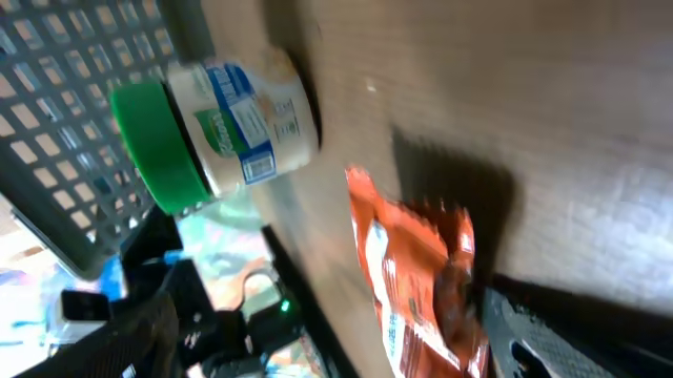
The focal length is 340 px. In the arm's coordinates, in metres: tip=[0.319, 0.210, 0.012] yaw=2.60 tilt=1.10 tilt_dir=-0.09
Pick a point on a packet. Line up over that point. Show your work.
Packet: pixel (414, 242)
Where the gripper would land: (388, 282)
Gap right in the image ≈ 0.000 m
Gap up in the image ≈ 0.019 m
Image right, in the arm's axes = (cos(yaw), sin(yaw)) = (cos(2.60), sin(2.60)) = (-0.857, 0.516)
Image up, in the arm's axes = (-sin(yaw), cos(yaw)) = (-0.516, -0.857)
Move = gap right × image right + gap up × image up = 0.000 × (-0.857, 0.516) + 0.019 × (-0.516, -0.857) = (-0.010, -0.016) m
New position = tip + move = (0.319, 0.210) + (-0.010, -0.016) = (0.309, 0.194) m
Distance to move = √((-0.010)² + (-0.016)²) = 0.019 m
Already lined up (within 0.02 m)? 0.019 < 0.02, so yes
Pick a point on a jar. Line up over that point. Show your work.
Jar: pixel (216, 124)
Where the gripper would land: (388, 282)
Gap right in the image ≈ -0.099 m
Gap up in the image ≈ 0.001 m
Image right, in the arm's axes = (cos(yaw), sin(yaw)) = (cos(2.60), sin(2.60)) = (-0.857, 0.516)
Image up, in the arm's axes = (-sin(yaw), cos(yaw)) = (-0.516, -0.857)
Move = gap right × image right + gap up × image up = -0.099 × (-0.857, 0.516) + 0.001 × (-0.516, -0.857) = (0.084, -0.052) m
New position = tip + move = (0.319, 0.210) + (0.084, -0.052) = (0.403, 0.158) m
Distance to move = √(0.084² + (-0.052)²) = 0.099 m
Already lined up (within 0.02 m)? 0.099 ≥ 0.02, so no
